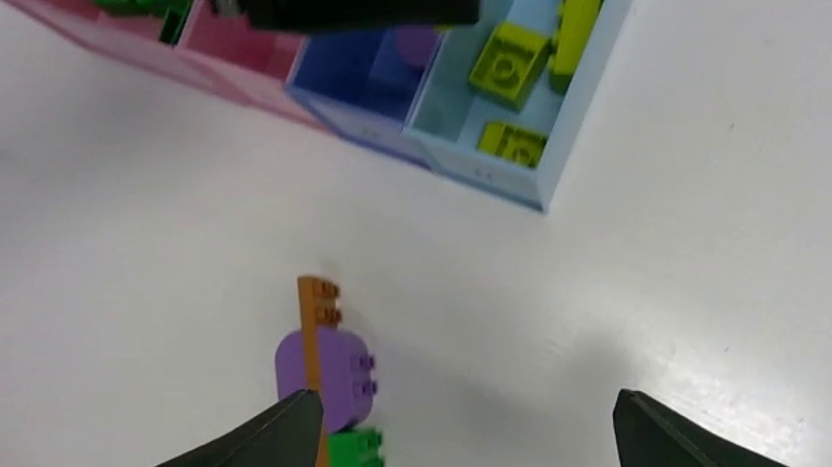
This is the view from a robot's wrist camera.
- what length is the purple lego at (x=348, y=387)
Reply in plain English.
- Roughly 5.5 centimeters at its longest.
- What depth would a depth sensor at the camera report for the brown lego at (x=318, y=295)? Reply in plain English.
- That's 34.7 centimeters.
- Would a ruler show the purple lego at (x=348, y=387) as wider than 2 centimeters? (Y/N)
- Y
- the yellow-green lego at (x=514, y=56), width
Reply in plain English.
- Close to 3.7 centimeters.
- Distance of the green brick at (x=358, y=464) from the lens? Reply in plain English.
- The green brick at (x=358, y=464) sits about 33.3 centimeters away.
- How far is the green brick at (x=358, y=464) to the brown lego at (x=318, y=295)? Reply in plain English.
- Best guess: 10.3 centimeters.
